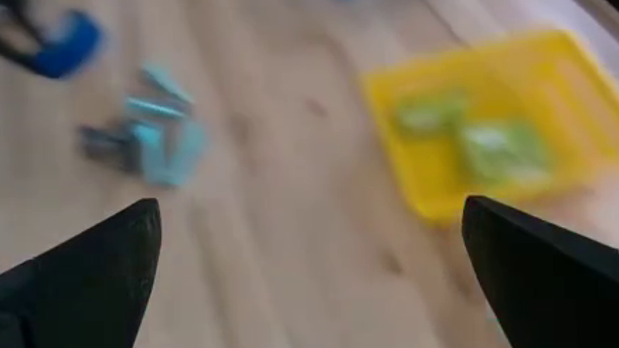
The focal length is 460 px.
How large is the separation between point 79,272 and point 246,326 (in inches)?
10.25

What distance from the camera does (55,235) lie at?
0.36 m

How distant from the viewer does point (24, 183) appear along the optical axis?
15.00 inches

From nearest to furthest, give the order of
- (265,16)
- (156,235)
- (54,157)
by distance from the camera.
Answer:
(156,235), (54,157), (265,16)

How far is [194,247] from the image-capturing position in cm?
34.2

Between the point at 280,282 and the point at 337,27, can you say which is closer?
the point at 280,282

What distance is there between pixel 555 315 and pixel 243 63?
0.37 m

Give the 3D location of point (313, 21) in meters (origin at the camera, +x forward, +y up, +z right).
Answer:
(0.433, 0.147, 0.003)

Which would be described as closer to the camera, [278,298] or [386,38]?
[278,298]

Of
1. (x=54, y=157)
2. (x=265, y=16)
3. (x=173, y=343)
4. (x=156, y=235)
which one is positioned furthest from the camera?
(x=265, y=16)

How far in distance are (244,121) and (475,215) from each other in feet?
0.99

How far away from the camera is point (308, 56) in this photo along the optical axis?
41.4 centimetres

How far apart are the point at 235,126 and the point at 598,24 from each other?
32.4 cm

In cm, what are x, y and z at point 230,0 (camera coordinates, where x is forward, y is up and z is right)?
(45.8, 18.0, -8.2)

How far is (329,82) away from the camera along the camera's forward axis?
1.309 feet

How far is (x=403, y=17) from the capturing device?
16.71 inches

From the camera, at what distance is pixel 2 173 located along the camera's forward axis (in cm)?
38.8

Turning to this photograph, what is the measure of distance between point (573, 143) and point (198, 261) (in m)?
0.29

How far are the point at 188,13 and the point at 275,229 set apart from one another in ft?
0.84

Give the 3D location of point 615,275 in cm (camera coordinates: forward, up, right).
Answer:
(7.1, -1.5, 4.5)

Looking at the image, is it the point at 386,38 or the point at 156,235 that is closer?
the point at 156,235

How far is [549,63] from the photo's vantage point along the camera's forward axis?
1.139 ft

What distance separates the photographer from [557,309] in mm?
81
